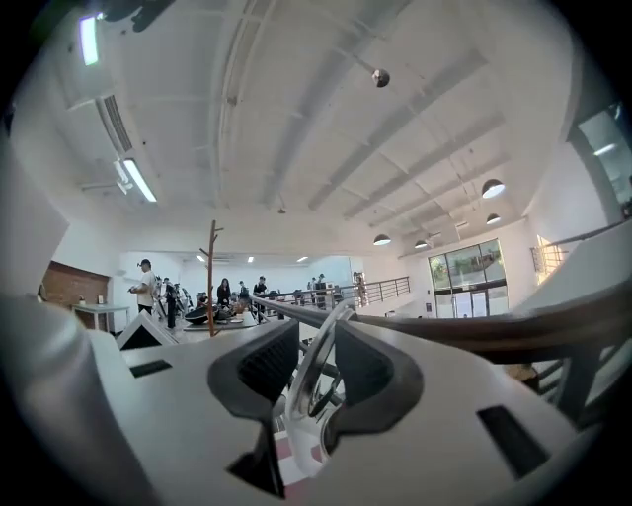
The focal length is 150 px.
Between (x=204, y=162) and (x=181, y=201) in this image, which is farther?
(x=181, y=201)

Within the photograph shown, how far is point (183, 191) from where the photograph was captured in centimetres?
278.7

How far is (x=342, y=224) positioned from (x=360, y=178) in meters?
1.962

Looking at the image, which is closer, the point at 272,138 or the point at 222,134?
the point at 222,134

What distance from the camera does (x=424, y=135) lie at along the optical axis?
2.300m

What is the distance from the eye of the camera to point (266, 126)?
201.0 cm

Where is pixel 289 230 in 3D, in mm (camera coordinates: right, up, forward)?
(-830, 598, 4535)

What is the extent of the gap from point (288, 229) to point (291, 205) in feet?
2.672

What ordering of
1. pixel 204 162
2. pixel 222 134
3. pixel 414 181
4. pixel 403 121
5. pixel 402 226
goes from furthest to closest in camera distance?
pixel 402 226
pixel 414 181
pixel 204 162
pixel 403 121
pixel 222 134

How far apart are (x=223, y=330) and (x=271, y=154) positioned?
3.090 m

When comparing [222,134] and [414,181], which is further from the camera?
[414,181]

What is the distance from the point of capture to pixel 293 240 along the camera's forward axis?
14.901ft

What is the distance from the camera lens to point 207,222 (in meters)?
3.486

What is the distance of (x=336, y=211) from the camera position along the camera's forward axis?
17.244 ft

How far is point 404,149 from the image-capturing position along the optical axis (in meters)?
2.743

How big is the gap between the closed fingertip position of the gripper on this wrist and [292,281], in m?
5.335

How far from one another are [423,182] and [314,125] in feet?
11.571

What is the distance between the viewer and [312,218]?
4.932 meters

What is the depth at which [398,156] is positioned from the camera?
9.692 ft

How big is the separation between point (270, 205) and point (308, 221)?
134.1 centimetres

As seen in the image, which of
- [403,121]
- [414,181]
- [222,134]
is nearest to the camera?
[222,134]

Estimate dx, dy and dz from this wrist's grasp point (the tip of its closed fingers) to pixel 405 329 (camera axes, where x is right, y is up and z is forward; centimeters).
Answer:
(20.2, -12.2, 17.3)

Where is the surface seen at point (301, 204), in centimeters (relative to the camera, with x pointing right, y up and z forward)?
(-48.9, 149.3, 470.9)

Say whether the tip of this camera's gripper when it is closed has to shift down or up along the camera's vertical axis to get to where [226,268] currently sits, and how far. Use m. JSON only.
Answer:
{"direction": "down", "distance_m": 0.580}

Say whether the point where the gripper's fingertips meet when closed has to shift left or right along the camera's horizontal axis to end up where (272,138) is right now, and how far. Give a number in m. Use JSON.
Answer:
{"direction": "left", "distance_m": 0.809}

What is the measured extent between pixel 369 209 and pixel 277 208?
3087 mm

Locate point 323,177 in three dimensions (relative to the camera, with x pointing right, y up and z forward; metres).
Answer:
(0.172, 1.894, 3.665)
